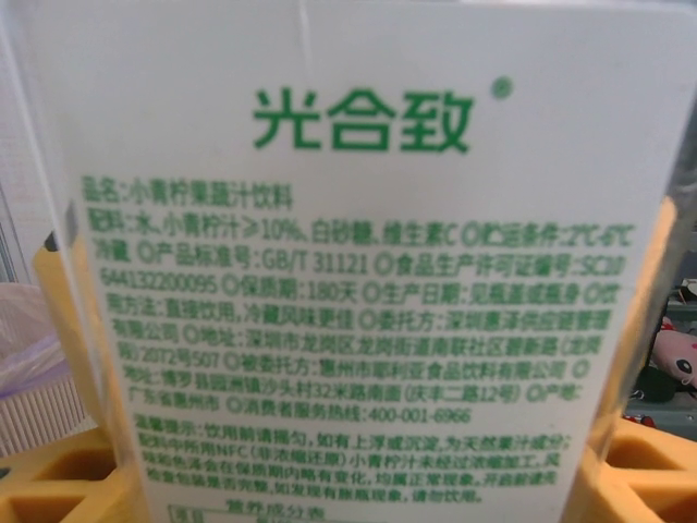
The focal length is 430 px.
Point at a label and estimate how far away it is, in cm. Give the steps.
Pixel: (366, 218)
Endpoints: (92, 262), (640, 262)
Size in the image = 640 − 92 = 548 px
True size ≈ 6.2 cm
Distance from the camera = focal length × true size ÷ size in the image = 430 × 6.2 ÷ 548 = 4.9 cm
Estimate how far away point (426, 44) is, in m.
0.04
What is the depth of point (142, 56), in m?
0.04
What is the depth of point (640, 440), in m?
0.07
